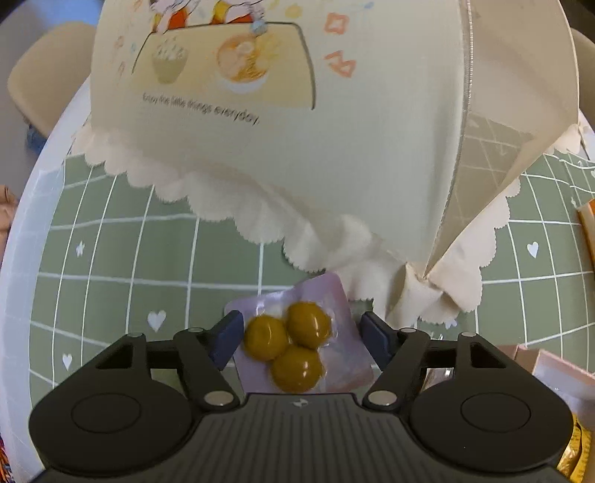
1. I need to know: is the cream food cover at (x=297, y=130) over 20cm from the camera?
No
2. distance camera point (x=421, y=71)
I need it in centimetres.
10cm
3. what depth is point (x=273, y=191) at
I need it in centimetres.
17cm
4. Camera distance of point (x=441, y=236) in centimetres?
15cm
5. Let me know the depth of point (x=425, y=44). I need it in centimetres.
9cm
